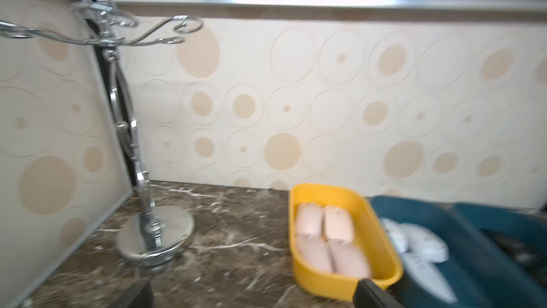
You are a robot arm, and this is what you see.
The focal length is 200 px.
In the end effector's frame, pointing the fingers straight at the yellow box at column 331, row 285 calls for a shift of 11.4 cm to the right and 17.8 cm down.
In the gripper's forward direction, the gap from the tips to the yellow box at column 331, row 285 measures 13.4 cm.
